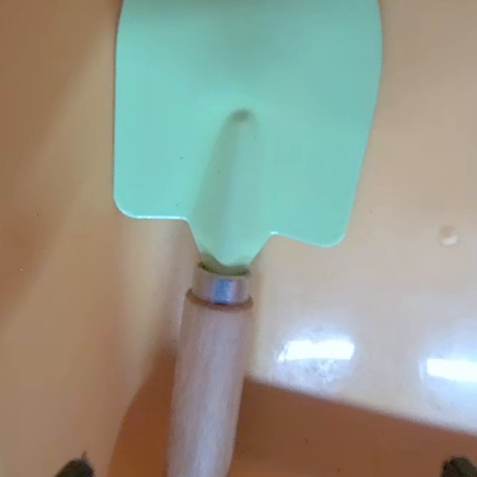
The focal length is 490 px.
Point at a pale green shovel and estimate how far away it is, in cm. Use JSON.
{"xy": [248, 26], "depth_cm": 13.1}
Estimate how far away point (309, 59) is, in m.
0.132
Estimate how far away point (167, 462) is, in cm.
16.0
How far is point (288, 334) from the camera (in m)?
0.168
